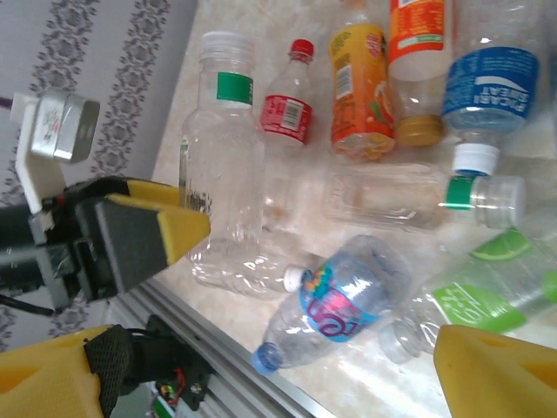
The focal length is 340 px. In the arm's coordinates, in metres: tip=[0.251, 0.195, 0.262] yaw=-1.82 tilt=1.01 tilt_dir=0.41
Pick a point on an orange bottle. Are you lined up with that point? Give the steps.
Orange bottle: pixel (362, 132)
Where the gripper would land, going straight down: (500, 320)
Error right in the image: about -0.072 m
Error up in the image: about 0.166 m
Image right, in the arm's axes = (cos(yaw), sin(yaw)) = (cos(-1.82), sin(-1.82)) = (-0.247, -0.969)
Image up, in the arm's axes = (-sin(yaw), cos(yaw)) = (0.969, -0.247)
Move = error right * image right + error up * image up = -0.072 * (-0.247, -0.969) + 0.166 * (0.969, -0.247) = (0.179, 0.029) m
Target = tip + move = (0.251, 0.195) + (0.179, 0.029) = (0.430, 0.224) m
Distance to move = sqrt(0.179^2 + 0.029^2) = 0.181 m
Lined up (within 0.02 m)? 0.181 >= 0.02, so no
